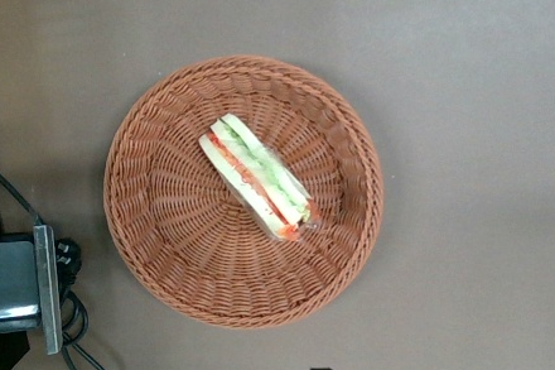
- Next: the basket located at <188, 240> or the sandwich located at <280, 203>, which is closer to the camera?
- The closer one is the sandwich.
- The basket located at <188, 240> — how wide is it in reality, in centimeters?
- roughly 28.9 centimetres
